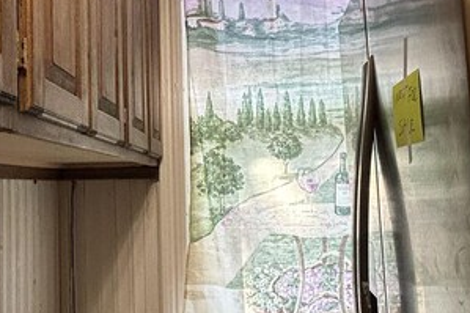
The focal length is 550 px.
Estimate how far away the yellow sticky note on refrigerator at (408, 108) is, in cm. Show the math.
Edges: (405, 75), (411, 147)
True size ≈ 11.7 cm
Size in pixels = sqrt((411 - 405)^2 + (147 - 75)^2) = 72 px
Distance from the camera = focal length * true size / size in pixels = 550 * 11.7 / 72 = 89.4 cm
